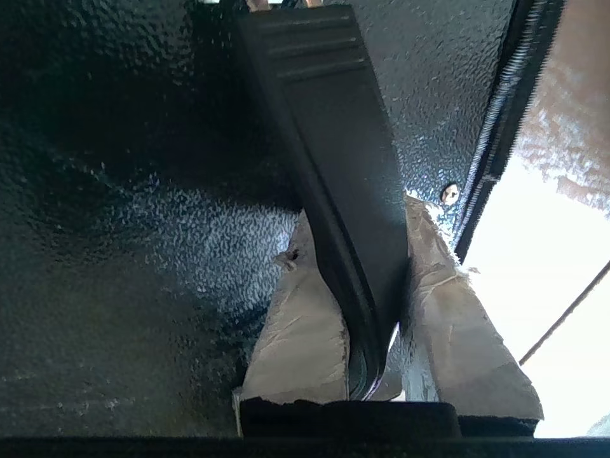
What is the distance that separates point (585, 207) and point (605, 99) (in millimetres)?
169

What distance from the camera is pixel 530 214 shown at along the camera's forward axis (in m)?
0.49

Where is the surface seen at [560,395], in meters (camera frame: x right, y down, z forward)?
(0.660, 0.429, 1.002)

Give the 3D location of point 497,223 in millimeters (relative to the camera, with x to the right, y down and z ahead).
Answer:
(229, -6, 470)

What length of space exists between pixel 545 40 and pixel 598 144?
0.21 metres

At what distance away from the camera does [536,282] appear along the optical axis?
600 millimetres

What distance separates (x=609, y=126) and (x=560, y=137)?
8.3 cm

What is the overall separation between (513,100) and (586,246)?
1.233 ft

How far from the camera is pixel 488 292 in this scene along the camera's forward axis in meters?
0.55

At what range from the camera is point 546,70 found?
36.6 centimetres

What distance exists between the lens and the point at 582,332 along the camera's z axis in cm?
80.4

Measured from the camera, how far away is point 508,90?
348 millimetres

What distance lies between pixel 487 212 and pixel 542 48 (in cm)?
17.6

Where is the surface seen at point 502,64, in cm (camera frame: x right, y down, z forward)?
(16.4, -13.7, 32.8)

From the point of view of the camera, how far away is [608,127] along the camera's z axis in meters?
0.46

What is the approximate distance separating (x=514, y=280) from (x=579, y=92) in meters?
0.27

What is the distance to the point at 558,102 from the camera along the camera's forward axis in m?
0.40

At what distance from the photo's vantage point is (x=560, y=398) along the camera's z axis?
1.01 meters
